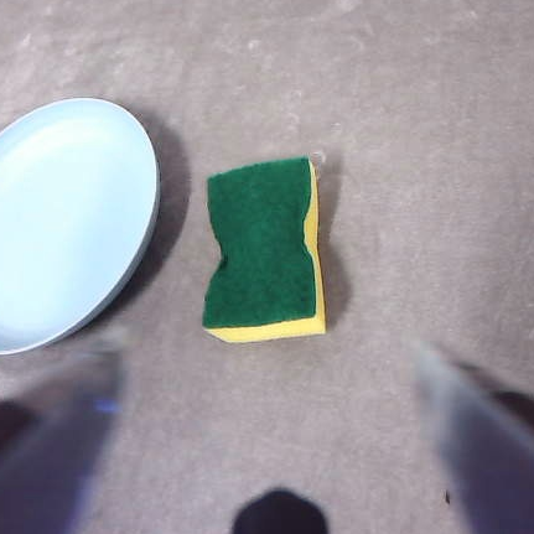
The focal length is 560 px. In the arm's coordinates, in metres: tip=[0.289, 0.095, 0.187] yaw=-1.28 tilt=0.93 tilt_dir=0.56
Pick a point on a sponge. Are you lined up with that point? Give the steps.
Sponge: at (265, 248)
Spot straight below the gripper: (386, 455)
Gap right in the picture ≈ -0.051 m
Gap up in the picture ≈ 0.105 m
Picture right, in the arm's axes = (cos(yaw), sin(yaw)) = (cos(-1.28), sin(-1.28)) = (0.287, -0.958)
Picture up, in the arm's axes = (-sin(yaw), cos(yaw)) = (0.958, 0.287)
Move = gap right × picture right + gap up × picture up = -0.051 × (0.287, -0.958) + 0.105 × (0.958, 0.287) = (0.086, 0.079) m
New position = tip + move = (0.289, 0.095) + (0.086, 0.079) = (0.375, 0.174) m
Length of the move = √(0.086² + 0.079²) = 0.117 m
Lined up (within 0.02 m)? 0.117 ≥ 0.02, so no
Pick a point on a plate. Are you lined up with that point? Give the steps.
Plate: at (46, 224)
Spot straight below the gripper: (386, 455)
Gap right in the picture ≈ -0.237 m
Gap up in the picture ≈ 0.172 m
Picture right, in the arm's axes = (cos(yaw), sin(yaw)) = (cos(-1.28), sin(-1.28)) = (0.287, -0.958)
Picture up, in the arm's axes = (-sin(yaw), cos(yaw)) = (0.958, 0.287)
Move = gap right × picture right + gap up × picture up = -0.237 × (0.287, -0.958) + 0.172 × (0.958, 0.287) = (0.097, 0.276) m
New position = tip + move = (0.289, 0.095) + (0.097, 0.276) = (0.386, 0.371) m
Length of the move = √(0.097² + 0.276²) = 0.293 m
Lined up (within 0.02 m)? 0.293 ≥ 0.02, so no
